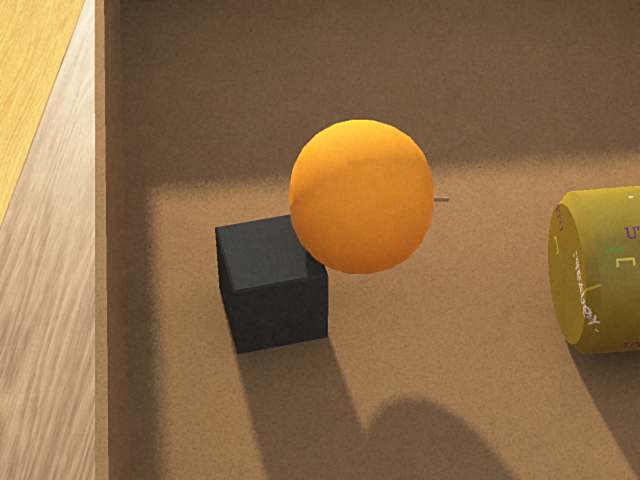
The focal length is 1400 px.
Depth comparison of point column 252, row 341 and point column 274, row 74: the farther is point column 274, row 74.
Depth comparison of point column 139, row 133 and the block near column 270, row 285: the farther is point column 139, row 133.
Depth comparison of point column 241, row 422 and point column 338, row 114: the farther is point column 338, row 114.
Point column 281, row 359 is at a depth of 76.4 cm.
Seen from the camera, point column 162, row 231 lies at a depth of 83.5 cm.
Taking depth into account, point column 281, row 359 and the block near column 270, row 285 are 5.1 cm apart.
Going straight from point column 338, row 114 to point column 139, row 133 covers 13.0 cm.
